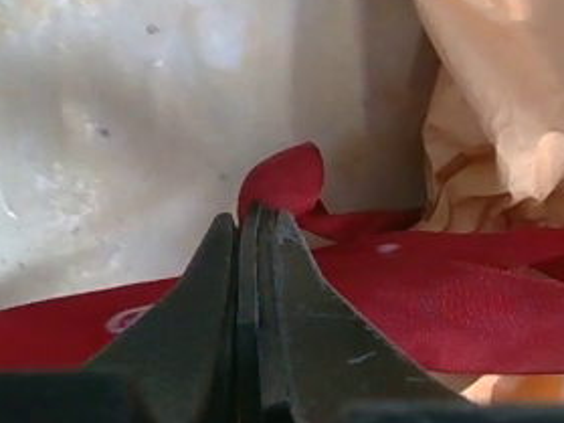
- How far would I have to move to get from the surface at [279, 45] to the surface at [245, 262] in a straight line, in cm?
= 11
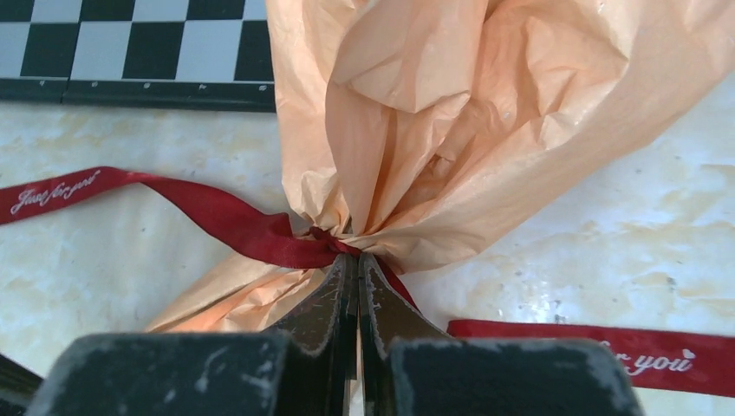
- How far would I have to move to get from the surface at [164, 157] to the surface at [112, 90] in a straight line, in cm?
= 5
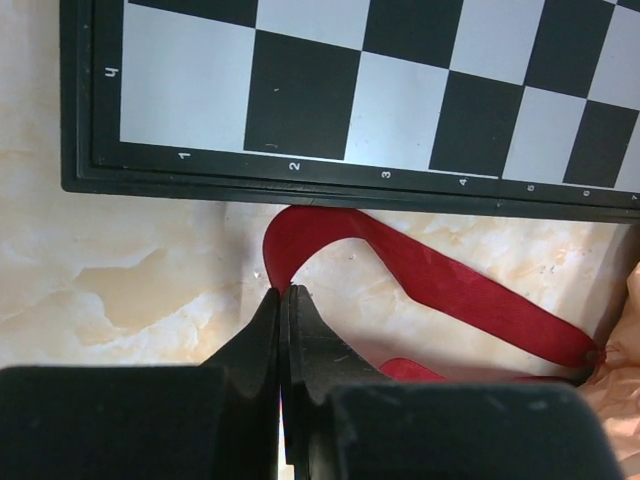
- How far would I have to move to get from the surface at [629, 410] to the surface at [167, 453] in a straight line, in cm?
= 28
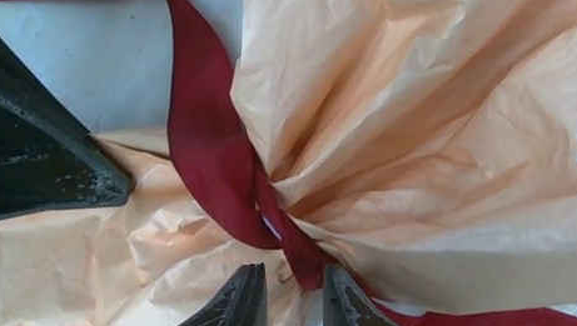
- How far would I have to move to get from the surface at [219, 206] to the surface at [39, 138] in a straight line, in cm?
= 6
